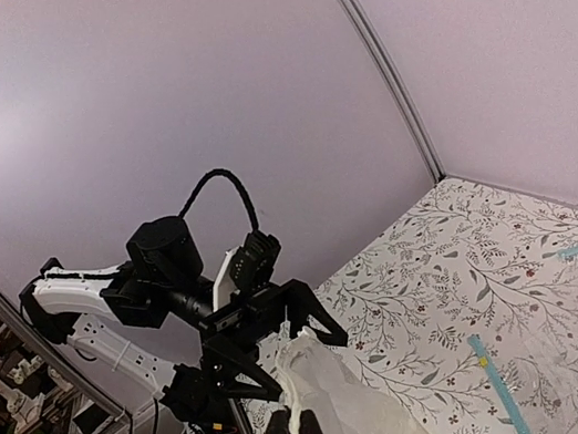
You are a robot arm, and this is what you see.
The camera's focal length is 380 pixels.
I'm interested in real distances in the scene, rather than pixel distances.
The direct distance between the point at <57, 404> and the point at <161, 338> works out to 28.2 inches.
The point at <352, 330> and the point at <107, 247> are 20.5 inches apart.
When the point at <352, 330> and the point at <57, 404> are compared by distance to the camera, the closer is the point at <352, 330>.
Depth comparison of the point at <261, 301> and the point at <107, 247>: the farther is the point at <107, 247>.
